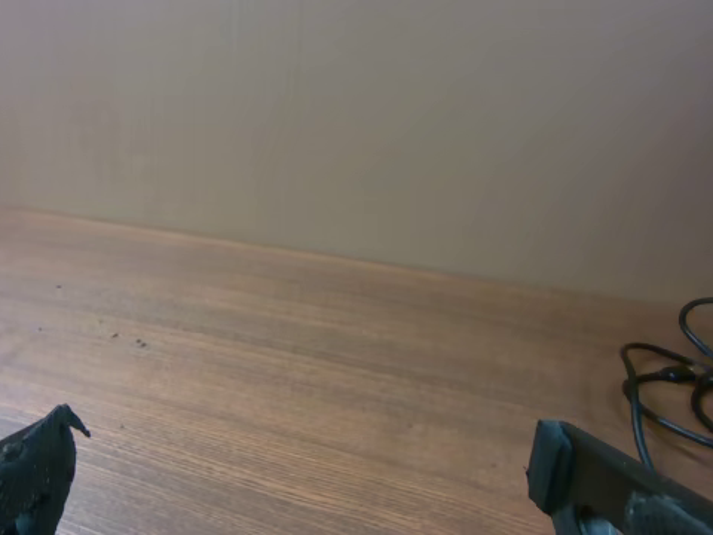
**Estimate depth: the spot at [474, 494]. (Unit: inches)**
12.6 in

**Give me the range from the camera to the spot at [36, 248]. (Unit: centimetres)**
59.8 cm

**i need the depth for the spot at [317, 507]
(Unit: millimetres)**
296 mm

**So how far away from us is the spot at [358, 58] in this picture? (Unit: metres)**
0.551 m

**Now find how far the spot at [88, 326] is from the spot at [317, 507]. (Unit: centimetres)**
29.7 cm

